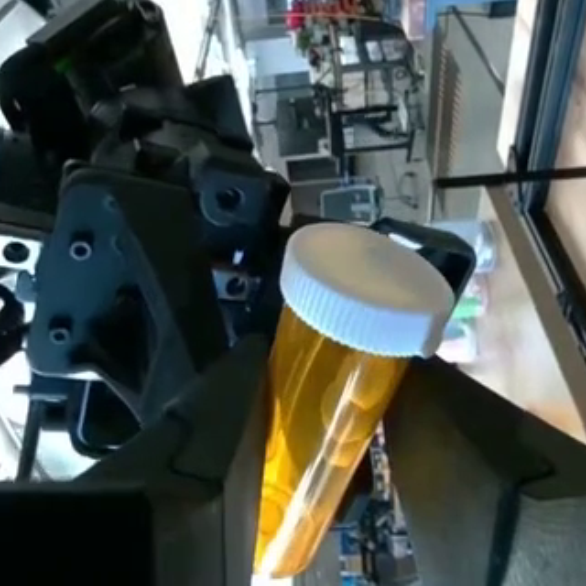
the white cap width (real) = 2.5 cm.
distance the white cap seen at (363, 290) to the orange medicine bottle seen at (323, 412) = 2.1 cm.
